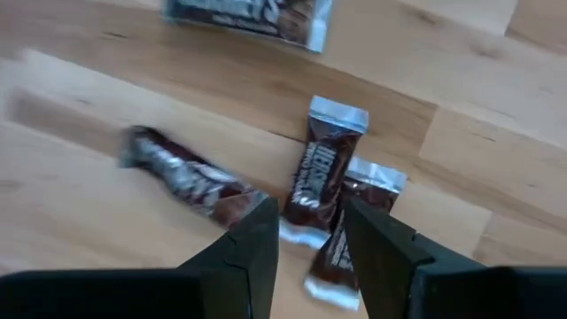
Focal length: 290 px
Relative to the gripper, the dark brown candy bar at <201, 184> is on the left.
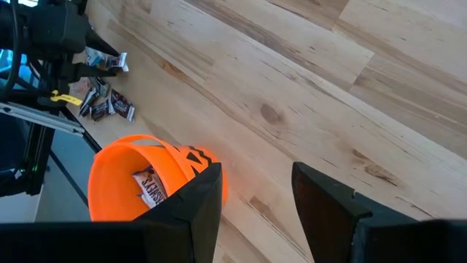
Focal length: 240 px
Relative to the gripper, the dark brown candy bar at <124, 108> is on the left.
